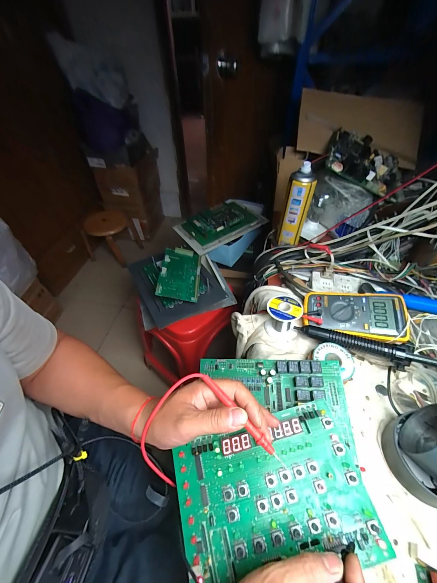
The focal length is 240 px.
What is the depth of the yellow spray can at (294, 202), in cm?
62.1
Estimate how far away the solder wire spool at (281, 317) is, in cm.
46.6
